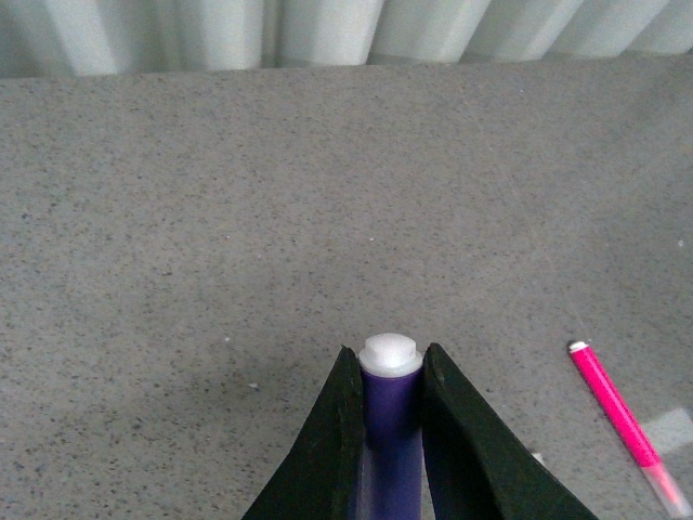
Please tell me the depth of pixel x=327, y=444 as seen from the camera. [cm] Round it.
Depth: 7 centimeters.
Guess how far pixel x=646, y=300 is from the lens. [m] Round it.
The depth is 0.40 meters.
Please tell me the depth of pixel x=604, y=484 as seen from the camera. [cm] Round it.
It's about 31 centimeters away.
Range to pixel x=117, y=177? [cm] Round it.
It's roughly 34 centimeters from the lens.
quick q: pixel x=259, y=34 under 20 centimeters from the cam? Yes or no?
No.
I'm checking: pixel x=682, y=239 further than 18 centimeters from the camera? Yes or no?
Yes.
